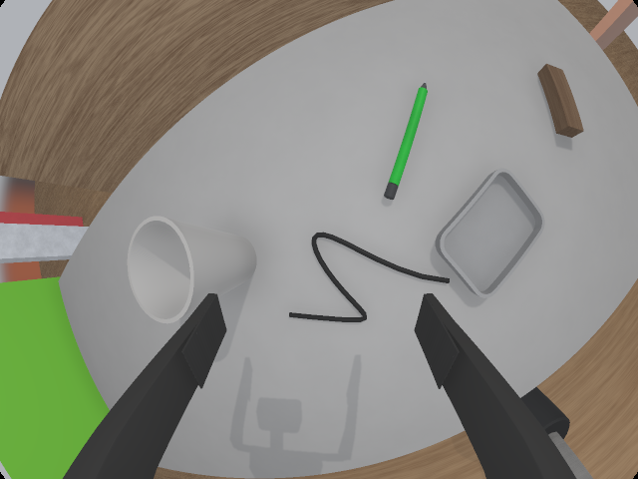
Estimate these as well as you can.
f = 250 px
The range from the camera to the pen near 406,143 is twenty centimetres.
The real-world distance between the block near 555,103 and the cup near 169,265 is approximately forty-three centimetres.
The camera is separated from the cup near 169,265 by eighteen centimetres.
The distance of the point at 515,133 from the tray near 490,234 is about twelve centimetres.
